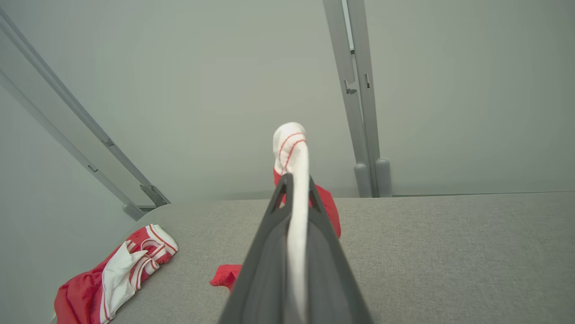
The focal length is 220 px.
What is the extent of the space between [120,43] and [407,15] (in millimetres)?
683

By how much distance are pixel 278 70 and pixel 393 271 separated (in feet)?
1.48

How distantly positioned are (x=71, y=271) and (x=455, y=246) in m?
1.03

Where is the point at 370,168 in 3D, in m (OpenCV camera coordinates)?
(0.238, 0.021, 0.638)

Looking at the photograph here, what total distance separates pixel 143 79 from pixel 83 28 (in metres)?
0.19

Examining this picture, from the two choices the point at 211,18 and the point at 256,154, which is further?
the point at 256,154

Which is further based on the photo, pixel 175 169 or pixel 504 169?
pixel 175 169

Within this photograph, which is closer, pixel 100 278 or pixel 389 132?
pixel 100 278

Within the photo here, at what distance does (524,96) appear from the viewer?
42.4cm

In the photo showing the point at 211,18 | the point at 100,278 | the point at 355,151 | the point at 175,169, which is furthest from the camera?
the point at 175,169

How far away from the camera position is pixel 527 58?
0.38 metres

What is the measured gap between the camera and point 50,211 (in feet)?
2.21

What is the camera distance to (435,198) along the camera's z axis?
0.36 m

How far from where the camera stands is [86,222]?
752 mm

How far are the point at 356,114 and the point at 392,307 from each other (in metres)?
0.41

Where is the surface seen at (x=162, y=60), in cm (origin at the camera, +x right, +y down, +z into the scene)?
(-32.7, -26.1, 57.2)

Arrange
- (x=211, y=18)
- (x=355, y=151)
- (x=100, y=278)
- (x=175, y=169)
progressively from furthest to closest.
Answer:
(x=175, y=169) > (x=355, y=151) > (x=211, y=18) > (x=100, y=278)

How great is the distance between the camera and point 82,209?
0.75 meters

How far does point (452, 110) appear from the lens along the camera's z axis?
1.579 feet

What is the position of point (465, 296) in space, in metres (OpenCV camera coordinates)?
(0.194, 0.148, 0.234)

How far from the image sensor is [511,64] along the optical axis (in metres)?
0.40

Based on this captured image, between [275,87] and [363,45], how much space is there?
0.703 feet

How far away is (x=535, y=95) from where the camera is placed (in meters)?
0.42
